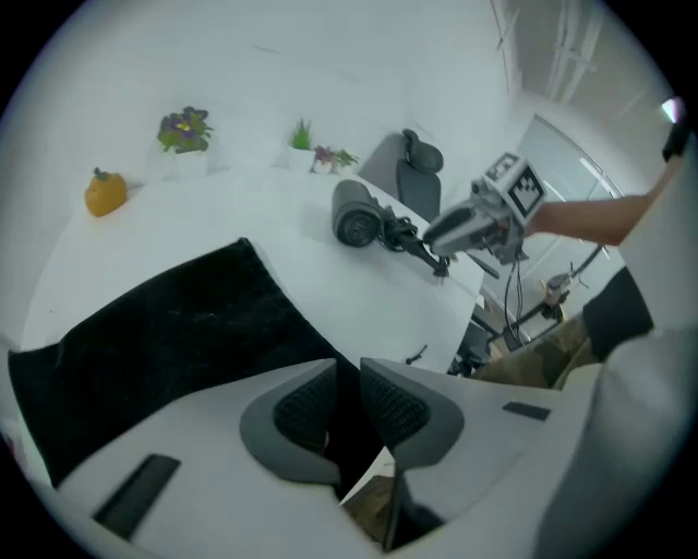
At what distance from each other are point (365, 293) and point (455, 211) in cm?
21.4

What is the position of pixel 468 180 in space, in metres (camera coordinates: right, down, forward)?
(1.261, -1.019, 1.353)

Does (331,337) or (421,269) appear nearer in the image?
(331,337)

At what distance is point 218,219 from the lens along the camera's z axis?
0.205 meters

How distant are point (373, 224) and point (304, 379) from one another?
0.199 metres

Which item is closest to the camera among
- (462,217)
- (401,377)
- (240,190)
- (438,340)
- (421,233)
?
(401,377)

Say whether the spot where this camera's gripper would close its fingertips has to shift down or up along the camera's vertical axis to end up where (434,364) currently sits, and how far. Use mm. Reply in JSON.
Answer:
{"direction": "down", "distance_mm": 45}

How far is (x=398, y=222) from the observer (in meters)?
0.254

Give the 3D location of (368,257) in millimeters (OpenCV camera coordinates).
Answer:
(31, -32, 253)

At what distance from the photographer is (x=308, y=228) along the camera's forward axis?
25.5 cm

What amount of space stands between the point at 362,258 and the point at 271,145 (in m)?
0.426

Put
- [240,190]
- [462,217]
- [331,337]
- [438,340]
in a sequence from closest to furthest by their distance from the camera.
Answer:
1. [331,337]
2. [438,340]
3. [462,217]
4. [240,190]

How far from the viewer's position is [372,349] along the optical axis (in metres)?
0.155

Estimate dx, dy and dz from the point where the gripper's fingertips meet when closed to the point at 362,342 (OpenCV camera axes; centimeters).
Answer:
(0.7, 1.1, 4.9)

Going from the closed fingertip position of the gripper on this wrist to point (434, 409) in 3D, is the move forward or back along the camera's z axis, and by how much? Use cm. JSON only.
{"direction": "back", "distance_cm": 6.0}

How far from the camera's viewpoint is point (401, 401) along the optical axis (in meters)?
0.068

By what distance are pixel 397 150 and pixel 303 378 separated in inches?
35.97

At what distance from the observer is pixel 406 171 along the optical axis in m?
0.564

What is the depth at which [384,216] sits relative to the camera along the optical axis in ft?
0.823

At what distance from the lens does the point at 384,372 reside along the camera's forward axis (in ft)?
0.285

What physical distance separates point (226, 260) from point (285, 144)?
43.0 cm

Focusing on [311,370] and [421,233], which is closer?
[311,370]

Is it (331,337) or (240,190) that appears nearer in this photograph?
(331,337)

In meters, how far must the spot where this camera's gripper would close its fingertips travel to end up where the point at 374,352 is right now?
0.052

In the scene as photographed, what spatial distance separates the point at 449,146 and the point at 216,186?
4.293 feet

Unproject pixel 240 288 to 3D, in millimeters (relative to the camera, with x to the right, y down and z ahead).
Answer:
(-107, 11, 147)

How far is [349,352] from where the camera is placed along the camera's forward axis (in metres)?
0.148
